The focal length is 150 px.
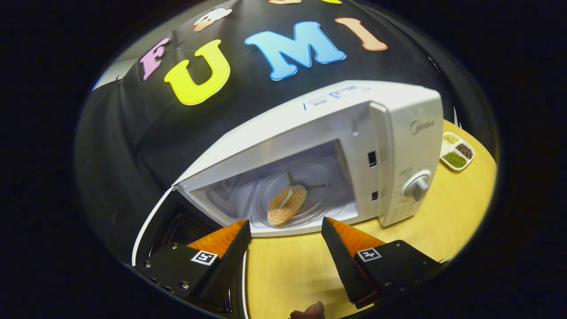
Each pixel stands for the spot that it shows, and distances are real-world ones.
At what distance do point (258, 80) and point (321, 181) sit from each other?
0.44 meters

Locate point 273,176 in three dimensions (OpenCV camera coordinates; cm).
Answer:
(-3.5, 4.5, 42.1)

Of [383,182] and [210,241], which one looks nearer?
[210,241]

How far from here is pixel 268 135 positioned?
14.4 cm

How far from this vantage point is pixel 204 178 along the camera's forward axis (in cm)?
18.7

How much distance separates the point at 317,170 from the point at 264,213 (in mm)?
185

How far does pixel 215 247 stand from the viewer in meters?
0.08

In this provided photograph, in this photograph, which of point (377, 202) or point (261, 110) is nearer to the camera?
point (377, 202)

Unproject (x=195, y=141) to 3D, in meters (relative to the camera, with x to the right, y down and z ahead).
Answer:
(-0.404, -0.108, 0.543)

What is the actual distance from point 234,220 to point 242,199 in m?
0.08

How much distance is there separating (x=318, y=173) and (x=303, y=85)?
1.131 ft

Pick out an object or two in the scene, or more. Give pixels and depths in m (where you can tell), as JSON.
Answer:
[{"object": "microwave oven", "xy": [398, 132], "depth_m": 0.085}, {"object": "microwave door", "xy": [177, 230], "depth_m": 0.155}, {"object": "worktop", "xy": [288, 274]}, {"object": "glass turntable", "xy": [310, 186]}, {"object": "breaded orange croquette", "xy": [286, 204], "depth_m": 0.295}]

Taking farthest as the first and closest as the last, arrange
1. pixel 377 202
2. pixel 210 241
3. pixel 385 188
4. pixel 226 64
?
pixel 226 64 → pixel 377 202 → pixel 385 188 → pixel 210 241

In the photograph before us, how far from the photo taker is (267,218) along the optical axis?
292 mm

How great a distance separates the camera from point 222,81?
424 millimetres

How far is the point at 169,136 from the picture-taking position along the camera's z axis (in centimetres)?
50.8

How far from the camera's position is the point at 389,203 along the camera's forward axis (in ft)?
0.47

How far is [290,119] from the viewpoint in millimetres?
160
